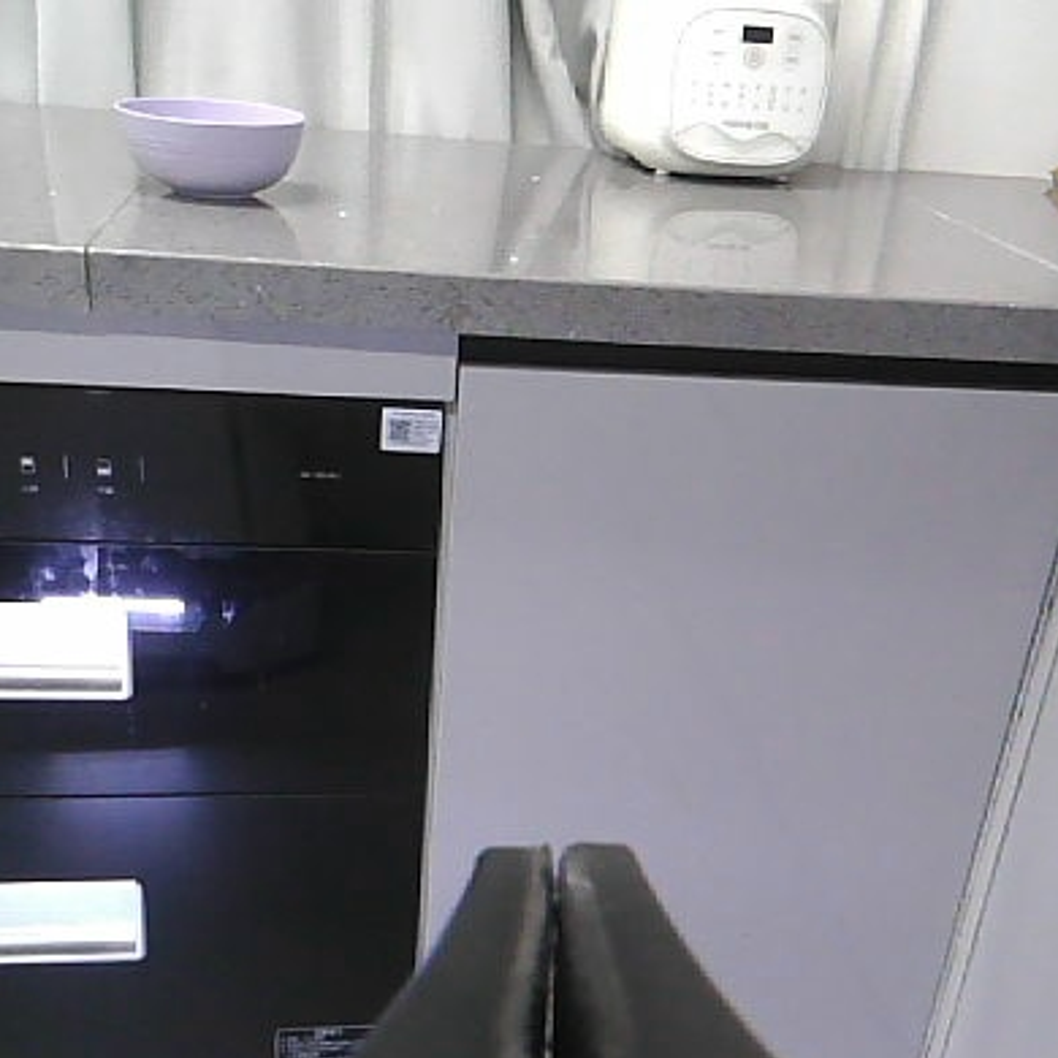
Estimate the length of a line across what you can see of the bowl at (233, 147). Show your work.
Real size ≈ 11.4 cm
Endpoints: (131, 147), (297, 147)
Apparent size = 297 - 131 = 166 px
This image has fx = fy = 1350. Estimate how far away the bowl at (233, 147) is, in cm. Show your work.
Depth = focal length × real size / apparent size = 1350 × 11.4 / 166 = 92.7 cm
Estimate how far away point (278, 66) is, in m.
1.39
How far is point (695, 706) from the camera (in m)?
1.04
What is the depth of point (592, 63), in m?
1.44
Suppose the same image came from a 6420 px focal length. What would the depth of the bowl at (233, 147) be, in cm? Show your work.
Depth = focal length × real size / apparent size = 6420 × 11.4 / 166 = 440.9 cm
